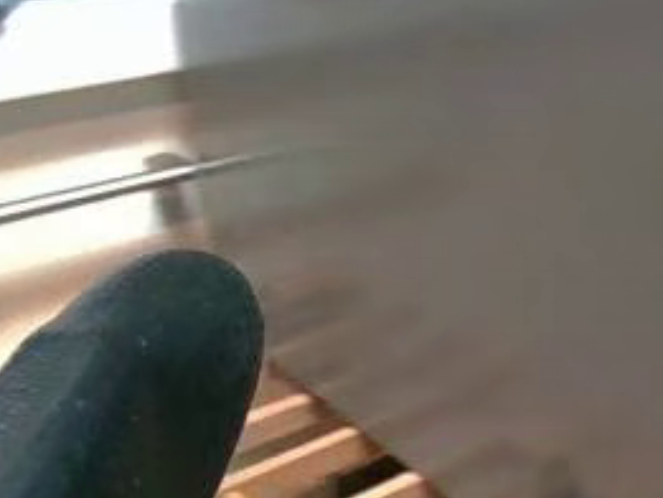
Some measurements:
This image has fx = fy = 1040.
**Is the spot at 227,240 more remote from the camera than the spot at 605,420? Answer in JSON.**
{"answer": true}

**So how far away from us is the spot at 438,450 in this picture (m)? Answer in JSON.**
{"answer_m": 0.398}

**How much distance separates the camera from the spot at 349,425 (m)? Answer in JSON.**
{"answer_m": 0.467}

